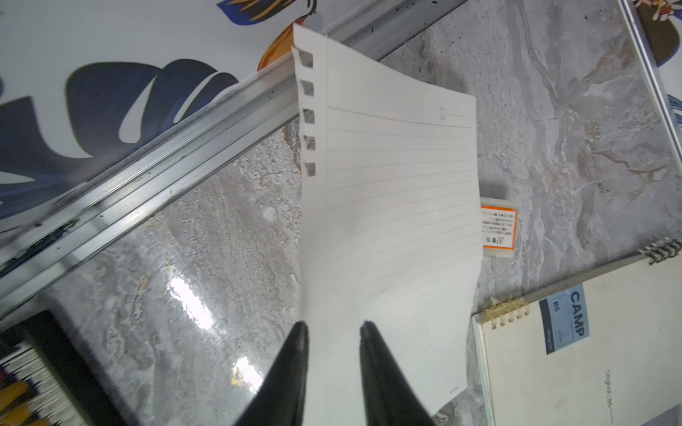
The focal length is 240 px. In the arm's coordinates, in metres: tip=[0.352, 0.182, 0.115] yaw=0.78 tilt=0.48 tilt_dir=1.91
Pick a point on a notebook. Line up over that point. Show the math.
Notebook: at (579, 348)
Where the gripper would land: (308, 262)
Gap right in the picture ≈ 0.288 m
Gap up in the picture ≈ -0.102 m
Picture right, in the arm's axes = (cos(yaw), sin(yaw)) = (cos(0.78), sin(0.78)) = (0.711, 0.703)
Picture up, in the arm's axes = (-sin(yaw), cos(yaw)) = (-0.703, 0.711)
Move = gap right · picture right + gap up · picture up = 0.288 · (0.711, 0.703) + (-0.102) · (-0.703, 0.711) = (0.276, 0.130) m
Goal = tip + move = (0.352, 0.182) + (0.276, 0.130) = (0.628, 0.312) m
Distance to move = √(0.276² + 0.130²) = 0.305 m
Lined up before the move (within 0.02 m)? 0.305 ≥ 0.02, so no
